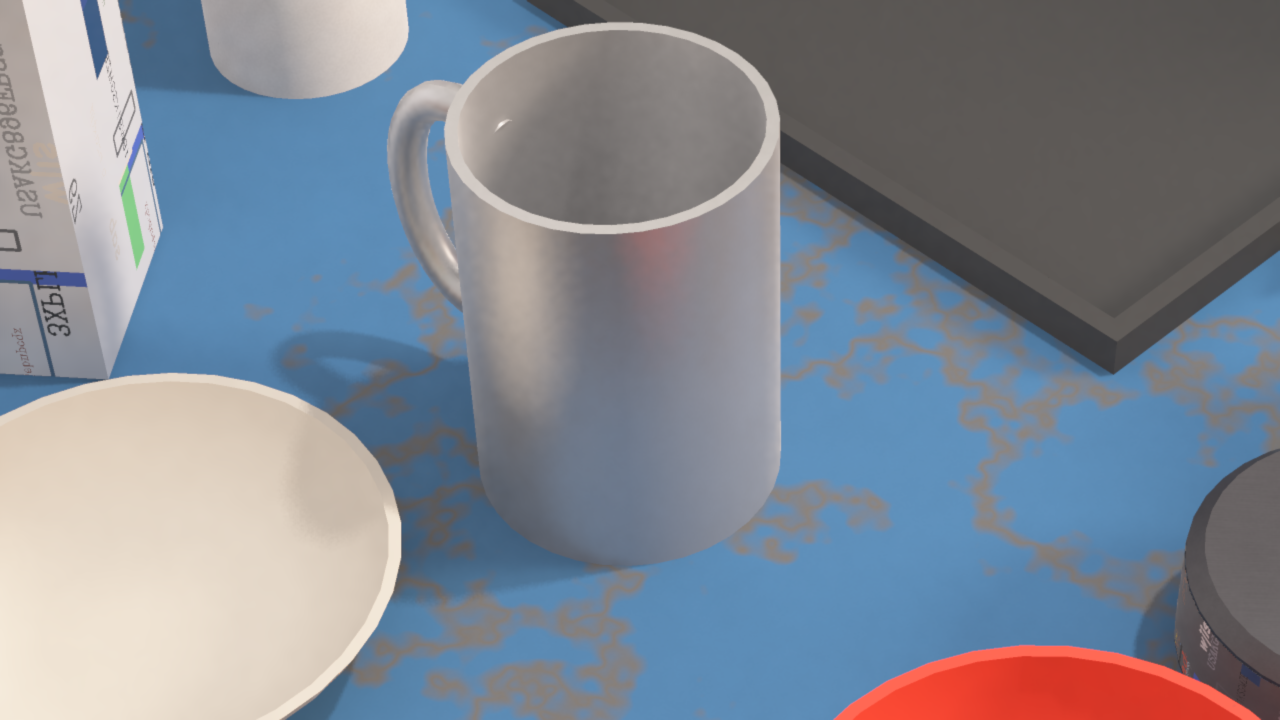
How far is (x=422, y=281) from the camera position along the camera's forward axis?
2.566ft

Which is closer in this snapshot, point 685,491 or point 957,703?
point 957,703

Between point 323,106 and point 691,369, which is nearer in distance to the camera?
point 691,369

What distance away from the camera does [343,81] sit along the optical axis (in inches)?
33.13

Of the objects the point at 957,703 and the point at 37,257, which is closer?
the point at 957,703

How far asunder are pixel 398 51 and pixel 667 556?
0.724ft

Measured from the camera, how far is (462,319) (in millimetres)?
770

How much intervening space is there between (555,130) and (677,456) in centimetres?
8.6

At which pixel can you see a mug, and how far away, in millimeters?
[610,318], 647 millimeters

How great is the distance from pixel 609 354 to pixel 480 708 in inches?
3.55

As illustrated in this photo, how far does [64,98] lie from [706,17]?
225mm

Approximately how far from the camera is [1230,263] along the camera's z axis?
76.1 cm

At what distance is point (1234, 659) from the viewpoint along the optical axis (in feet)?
2.090

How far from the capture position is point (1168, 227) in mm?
783

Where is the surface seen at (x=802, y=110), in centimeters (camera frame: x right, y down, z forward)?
(4.7, -7.2, 82.5)

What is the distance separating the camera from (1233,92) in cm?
82.4

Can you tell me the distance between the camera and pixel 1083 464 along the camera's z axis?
2.372ft

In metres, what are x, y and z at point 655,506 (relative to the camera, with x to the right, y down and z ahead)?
(0.004, 0.035, 0.690)
